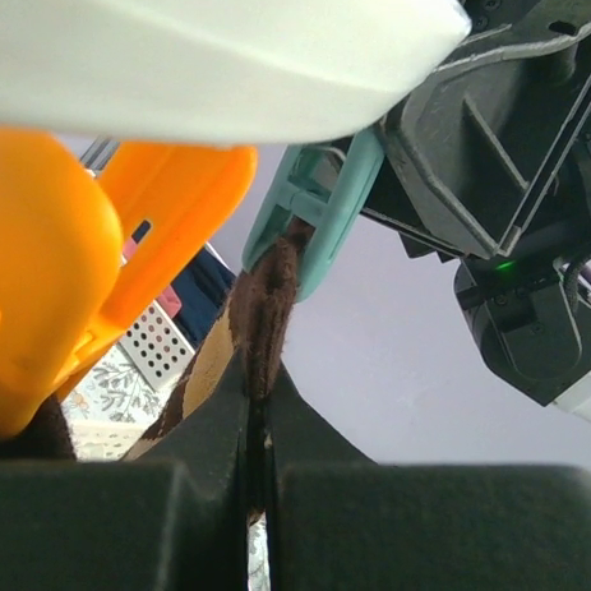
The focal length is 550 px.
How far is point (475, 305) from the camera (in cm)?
29.1
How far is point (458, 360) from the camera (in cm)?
76.7
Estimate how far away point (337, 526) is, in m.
0.032
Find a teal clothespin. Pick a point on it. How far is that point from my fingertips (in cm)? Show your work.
Where the fingertips would meet: at (260, 359), depth ≈ 14.9 cm
Teal clothespin: at (298, 198), depth ≈ 13.2 cm
Forward = object depth − fingertip depth = 13.2 − 14.9 = -1.7 cm
Right of the fingertips ≈ 0.9 cm
Down from the fingertips ≈ -4.1 cm
Total distance = √(forward² + right² + down²) = √((-1.7)² + 0.9² + (-4.1)²) = 4.5 cm
